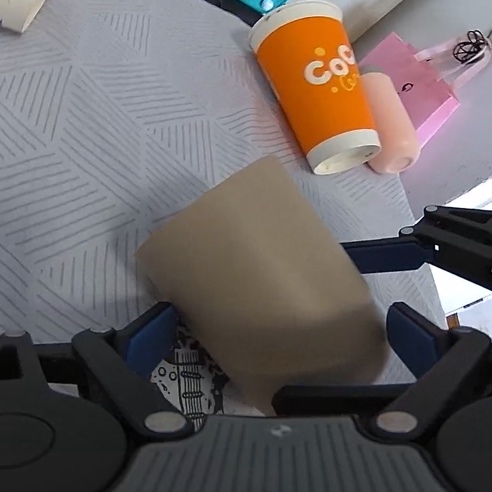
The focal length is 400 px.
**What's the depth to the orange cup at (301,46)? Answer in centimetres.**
29 cm.

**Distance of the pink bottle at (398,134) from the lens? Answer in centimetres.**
37 cm.

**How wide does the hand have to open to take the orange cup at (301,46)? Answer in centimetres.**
7 cm.

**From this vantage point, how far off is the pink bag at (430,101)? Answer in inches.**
34 in.

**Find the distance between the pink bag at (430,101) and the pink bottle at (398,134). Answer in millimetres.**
594 mm.

